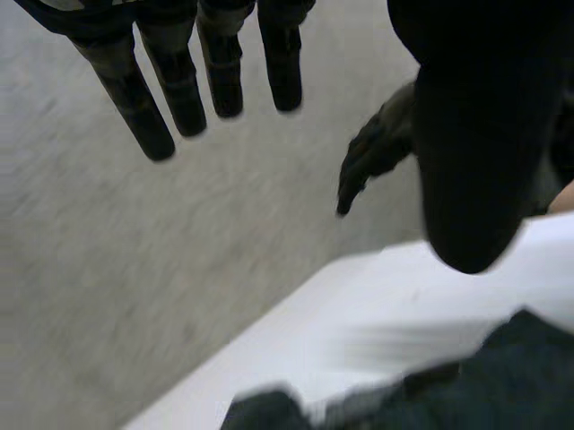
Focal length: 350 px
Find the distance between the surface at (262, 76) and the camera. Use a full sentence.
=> The surface at (262, 76) is at a depth of 946 mm.
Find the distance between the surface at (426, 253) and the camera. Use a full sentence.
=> The surface at (426, 253) is at a depth of 680 mm.
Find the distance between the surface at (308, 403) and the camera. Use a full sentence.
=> The surface at (308, 403) is at a depth of 413 mm.
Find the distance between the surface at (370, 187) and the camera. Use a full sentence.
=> The surface at (370, 187) is at a depth of 1172 mm.
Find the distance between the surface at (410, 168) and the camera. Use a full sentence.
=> The surface at (410, 168) is at a depth of 1345 mm.
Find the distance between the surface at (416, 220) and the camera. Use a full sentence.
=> The surface at (416, 220) is at a depth of 1318 mm.
